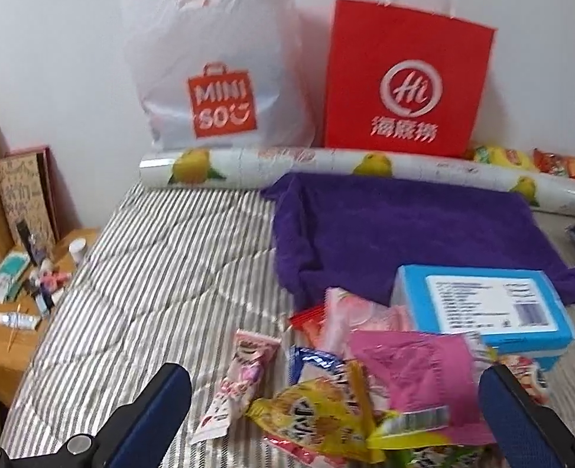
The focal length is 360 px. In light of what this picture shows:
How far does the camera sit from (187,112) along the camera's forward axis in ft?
1.546

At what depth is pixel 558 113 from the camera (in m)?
0.555

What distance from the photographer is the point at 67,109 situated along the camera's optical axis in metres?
0.598

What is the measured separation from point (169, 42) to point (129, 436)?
463 mm

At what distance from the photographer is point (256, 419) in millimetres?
208

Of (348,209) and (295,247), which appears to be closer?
(295,247)

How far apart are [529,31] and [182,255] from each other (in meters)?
0.677

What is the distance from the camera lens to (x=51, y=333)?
30.1 centimetres

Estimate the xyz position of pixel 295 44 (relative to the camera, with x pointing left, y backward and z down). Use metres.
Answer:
(-0.003, -0.452, -0.260)

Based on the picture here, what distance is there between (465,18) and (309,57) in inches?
10.87

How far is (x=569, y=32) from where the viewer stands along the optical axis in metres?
0.453

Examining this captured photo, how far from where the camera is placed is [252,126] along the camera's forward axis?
474 mm

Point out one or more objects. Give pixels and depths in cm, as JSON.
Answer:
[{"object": "striped bed cover", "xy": [152, 303], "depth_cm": 34.0}, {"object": "blue box", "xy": [489, 310], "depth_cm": 25.5}, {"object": "red paper bag", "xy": [406, 86], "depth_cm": 45.4}, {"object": "purple towel", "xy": [400, 226], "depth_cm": 44.3}, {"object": "fruit-print roll", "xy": [376, 163], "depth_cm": 47.2}, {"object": "white Miniso bag", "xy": [217, 61], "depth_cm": 42.3}]

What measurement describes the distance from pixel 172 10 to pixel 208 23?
0.184 ft

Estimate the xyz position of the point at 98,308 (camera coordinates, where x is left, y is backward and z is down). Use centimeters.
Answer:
(19.5, -33.1, 7.1)

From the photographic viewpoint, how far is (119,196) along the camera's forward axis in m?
0.703

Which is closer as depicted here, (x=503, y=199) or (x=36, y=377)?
(x=36, y=377)

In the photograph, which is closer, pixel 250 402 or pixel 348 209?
pixel 250 402
